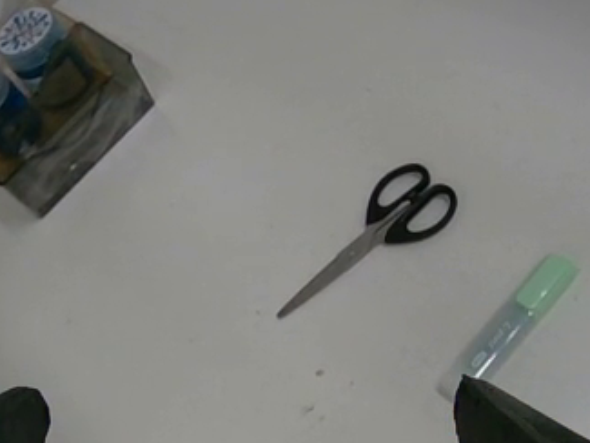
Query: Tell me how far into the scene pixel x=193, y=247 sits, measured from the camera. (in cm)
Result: 58.1 cm
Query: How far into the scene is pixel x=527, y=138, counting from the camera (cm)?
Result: 54.9 cm
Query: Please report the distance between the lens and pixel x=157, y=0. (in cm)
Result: 76.1 cm
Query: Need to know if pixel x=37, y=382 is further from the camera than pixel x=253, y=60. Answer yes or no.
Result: no
